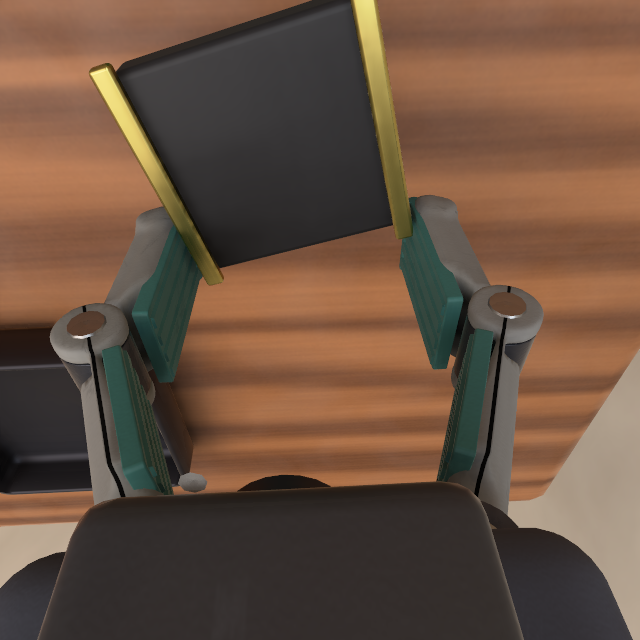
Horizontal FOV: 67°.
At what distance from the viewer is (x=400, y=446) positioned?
1.169 ft

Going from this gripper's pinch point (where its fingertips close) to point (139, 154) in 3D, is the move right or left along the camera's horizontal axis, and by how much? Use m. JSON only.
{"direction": "left", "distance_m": 0.036}

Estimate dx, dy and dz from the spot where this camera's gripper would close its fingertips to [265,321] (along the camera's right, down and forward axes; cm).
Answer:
(-2.4, 1.8, 12.5)

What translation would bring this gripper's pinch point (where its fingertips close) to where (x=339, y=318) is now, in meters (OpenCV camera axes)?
(0.016, 0.016, 0.126)

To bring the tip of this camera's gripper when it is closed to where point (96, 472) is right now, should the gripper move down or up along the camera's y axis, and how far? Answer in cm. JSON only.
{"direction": "down", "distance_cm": 4.4}

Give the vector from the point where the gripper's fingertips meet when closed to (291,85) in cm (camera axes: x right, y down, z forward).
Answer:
(0.0, -3.4, -3.1)

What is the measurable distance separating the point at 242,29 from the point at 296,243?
52 mm

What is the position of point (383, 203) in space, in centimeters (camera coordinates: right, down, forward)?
(1.7, -3.0, 12.6)

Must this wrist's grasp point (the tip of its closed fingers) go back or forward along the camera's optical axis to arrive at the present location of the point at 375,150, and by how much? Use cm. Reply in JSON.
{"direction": "back", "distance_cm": 2.0}

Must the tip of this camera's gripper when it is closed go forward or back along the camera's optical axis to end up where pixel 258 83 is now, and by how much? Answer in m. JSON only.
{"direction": "back", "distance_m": 0.031}

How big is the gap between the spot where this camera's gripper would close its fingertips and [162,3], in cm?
10.0

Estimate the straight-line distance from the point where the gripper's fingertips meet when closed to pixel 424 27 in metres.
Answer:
0.10

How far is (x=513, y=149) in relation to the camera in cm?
19.7

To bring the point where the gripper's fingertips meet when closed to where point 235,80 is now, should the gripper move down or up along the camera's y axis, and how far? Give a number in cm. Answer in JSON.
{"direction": "up", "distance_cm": 3.4}

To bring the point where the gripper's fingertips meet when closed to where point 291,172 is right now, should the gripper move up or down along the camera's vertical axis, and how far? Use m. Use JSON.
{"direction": "up", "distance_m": 0.019}

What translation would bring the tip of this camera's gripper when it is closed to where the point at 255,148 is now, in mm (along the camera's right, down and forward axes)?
(-10, -24, -21)

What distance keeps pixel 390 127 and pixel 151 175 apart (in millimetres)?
57

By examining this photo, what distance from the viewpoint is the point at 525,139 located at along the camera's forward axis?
0.19 meters

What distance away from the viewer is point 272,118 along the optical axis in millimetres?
109

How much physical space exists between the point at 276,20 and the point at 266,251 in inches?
2.21
